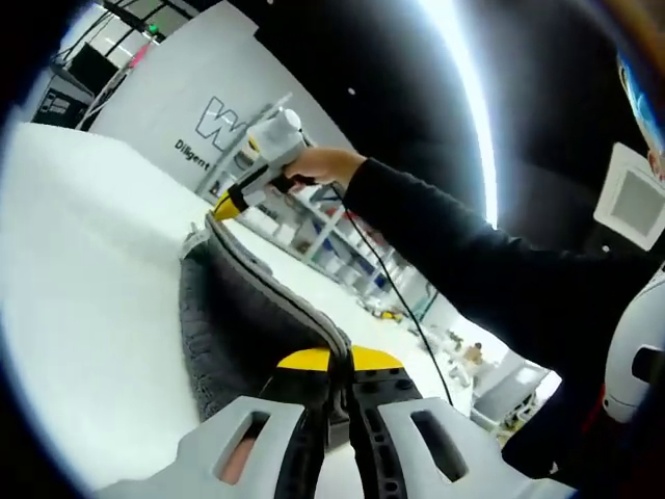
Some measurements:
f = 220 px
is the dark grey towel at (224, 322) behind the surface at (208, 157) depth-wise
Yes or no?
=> no
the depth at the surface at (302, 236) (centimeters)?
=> 336.5 cm
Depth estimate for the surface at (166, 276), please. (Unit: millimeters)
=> 182 mm
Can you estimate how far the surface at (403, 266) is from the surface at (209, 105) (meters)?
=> 4.880 m
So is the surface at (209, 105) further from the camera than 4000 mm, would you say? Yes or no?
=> no
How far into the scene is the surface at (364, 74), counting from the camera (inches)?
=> 74.6 in
